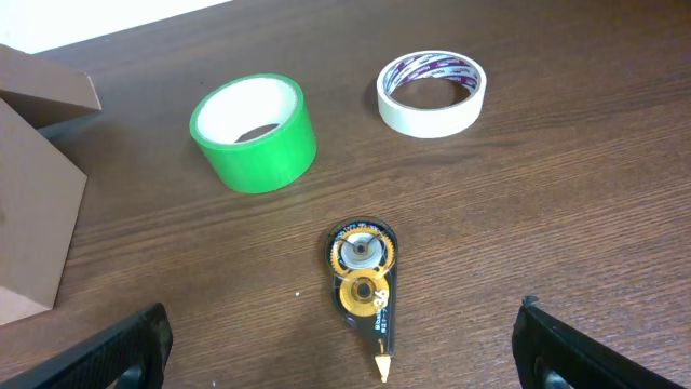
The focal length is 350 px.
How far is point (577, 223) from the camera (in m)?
0.224
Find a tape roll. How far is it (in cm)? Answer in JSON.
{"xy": [257, 163], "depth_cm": 25.5}
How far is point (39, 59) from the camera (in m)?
0.311
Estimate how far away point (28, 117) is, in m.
0.304
